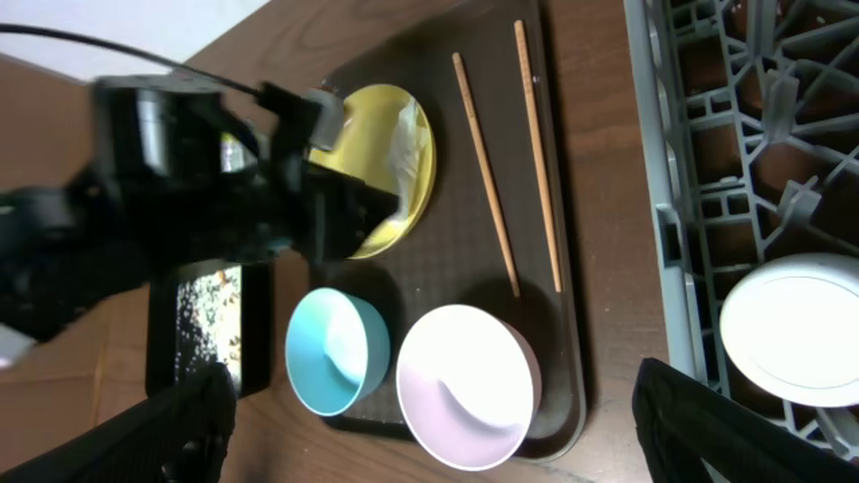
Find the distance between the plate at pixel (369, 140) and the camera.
About 18.6 inches.

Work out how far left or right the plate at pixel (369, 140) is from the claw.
Left: 2.5 inches.

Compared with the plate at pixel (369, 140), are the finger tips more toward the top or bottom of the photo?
Bottom.

